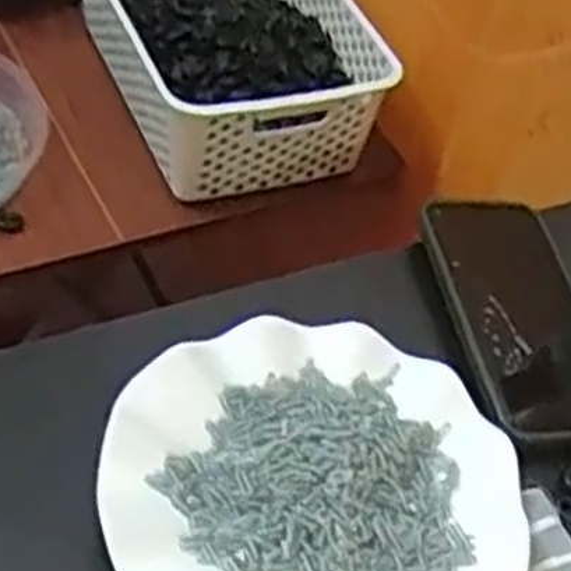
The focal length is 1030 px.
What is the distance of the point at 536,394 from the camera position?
665mm

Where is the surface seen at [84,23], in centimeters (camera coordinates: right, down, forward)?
(-18.8, -24.5, 100.3)

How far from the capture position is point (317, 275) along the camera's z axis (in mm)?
571

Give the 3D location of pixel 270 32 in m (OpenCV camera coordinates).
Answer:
(-0.013, -0.223, 0.941)

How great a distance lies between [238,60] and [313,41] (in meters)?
0.080

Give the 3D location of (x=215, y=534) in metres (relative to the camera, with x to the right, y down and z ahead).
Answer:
(-0.030, 0.107, 0.437)

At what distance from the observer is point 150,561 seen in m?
0.421

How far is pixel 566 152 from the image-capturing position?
0.792m

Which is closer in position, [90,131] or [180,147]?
[180,147]

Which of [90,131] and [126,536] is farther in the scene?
[90,131]

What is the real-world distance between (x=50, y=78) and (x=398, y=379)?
61.8cm

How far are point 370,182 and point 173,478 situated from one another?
56.4cm

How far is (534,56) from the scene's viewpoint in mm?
801

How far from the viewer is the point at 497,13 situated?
81.7cm

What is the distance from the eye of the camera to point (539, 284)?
24.93 inches

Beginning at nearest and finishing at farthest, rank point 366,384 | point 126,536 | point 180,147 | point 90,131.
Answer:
1. point 126,536
2. point 366,384
3. point 180,147
4. point 90,131

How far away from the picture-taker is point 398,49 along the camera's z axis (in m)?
0.929

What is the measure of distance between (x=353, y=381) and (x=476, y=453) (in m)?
0.068

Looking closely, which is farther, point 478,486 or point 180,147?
point 180,147

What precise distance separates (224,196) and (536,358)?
13.93 inches

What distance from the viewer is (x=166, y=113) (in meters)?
0.853

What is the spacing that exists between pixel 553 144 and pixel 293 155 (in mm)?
223

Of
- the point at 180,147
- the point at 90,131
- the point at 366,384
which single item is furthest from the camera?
the point at 90,131
